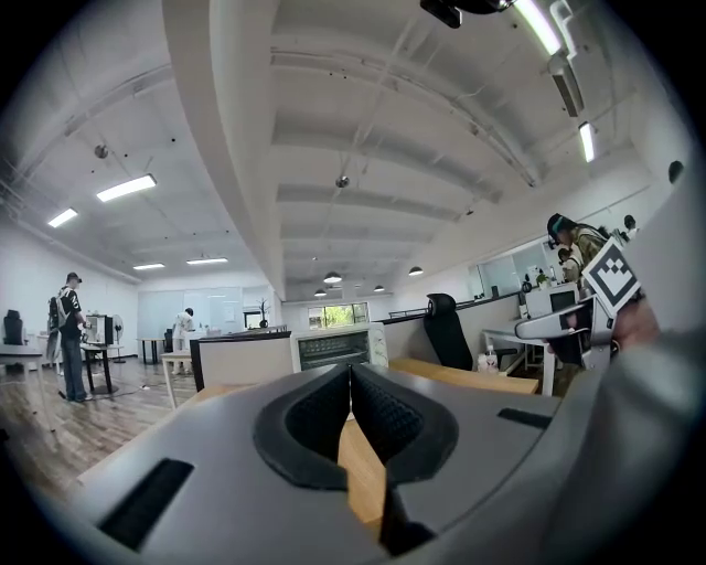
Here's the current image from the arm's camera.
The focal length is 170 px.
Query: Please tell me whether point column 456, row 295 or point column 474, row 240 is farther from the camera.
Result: point column 456, row 295
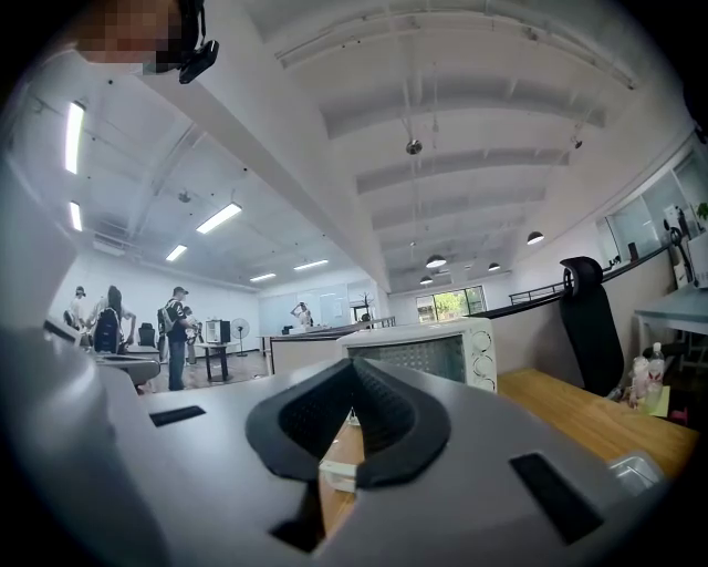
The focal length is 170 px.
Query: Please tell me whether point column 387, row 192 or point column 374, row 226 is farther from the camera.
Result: point column 374, row 226
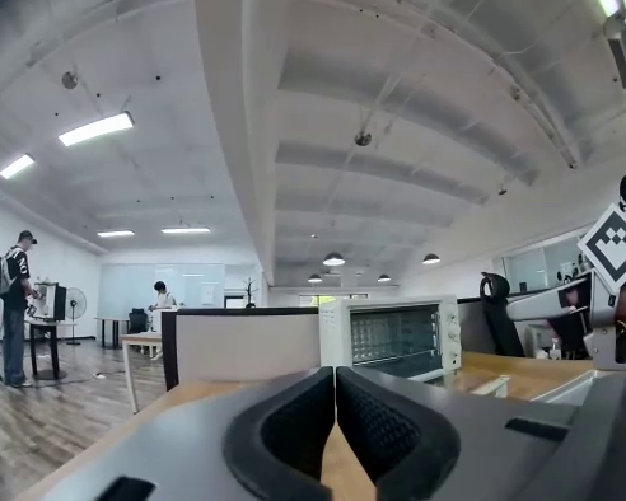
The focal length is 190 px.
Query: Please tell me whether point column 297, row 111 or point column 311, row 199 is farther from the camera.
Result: point column 311, row 199
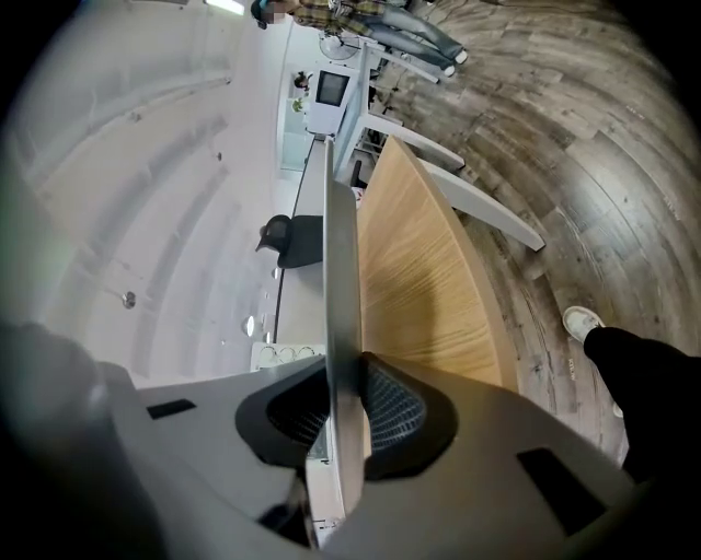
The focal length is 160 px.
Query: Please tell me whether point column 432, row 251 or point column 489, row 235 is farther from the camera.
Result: point column 489, row 235
